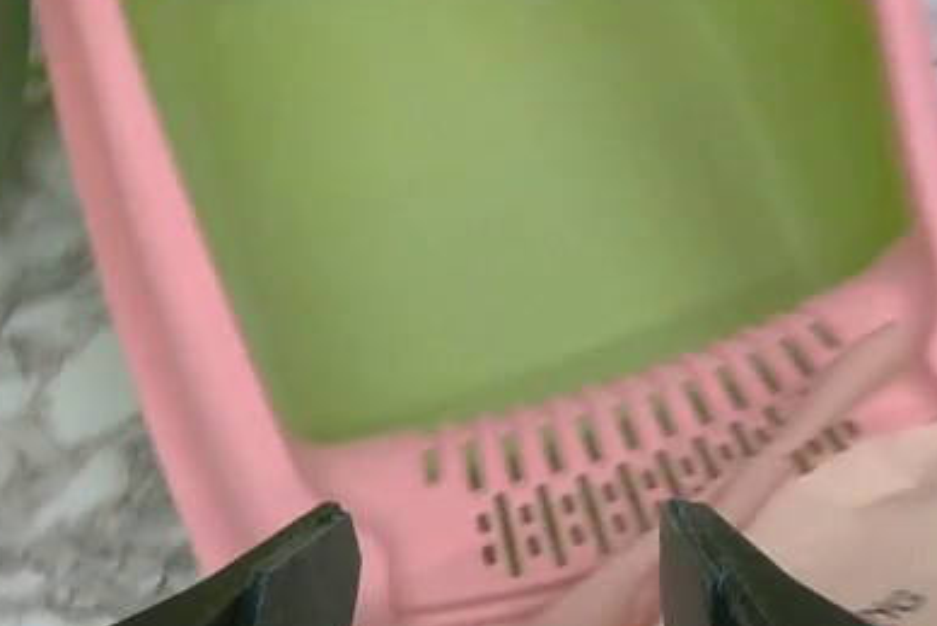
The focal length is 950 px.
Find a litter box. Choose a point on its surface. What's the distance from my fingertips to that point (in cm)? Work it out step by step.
Where the fingertips would meet: at (506, 522), depth ~ 14.9 cm
Litter box: at (508, 148), depth ~ 40.4 cm
Ahead = object depth - fingertip depth = 40.4 - 14.9 = 25.5 cm
Right of the fingertips ~ -1.2 cm
Down from the fingertips ~ -12.7 cm
Distance = sqrt(ahead**2 + right**2 + down**2) = sqrt(25.5**2 + (-1.2)**2 + (-12.7)**2) = 28.5 cm
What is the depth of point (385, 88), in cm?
40.7
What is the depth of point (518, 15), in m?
0.422
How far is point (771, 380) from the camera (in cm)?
29.9
